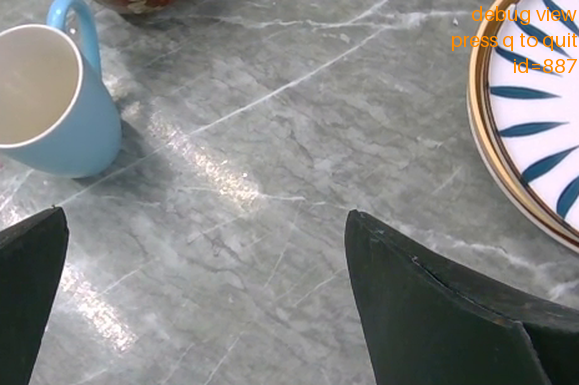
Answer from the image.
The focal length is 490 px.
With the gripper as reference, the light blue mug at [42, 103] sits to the left.
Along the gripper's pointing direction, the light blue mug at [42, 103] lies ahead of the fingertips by 18 cm.
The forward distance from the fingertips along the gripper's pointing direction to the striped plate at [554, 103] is 14 cm.
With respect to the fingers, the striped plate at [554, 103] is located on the right.
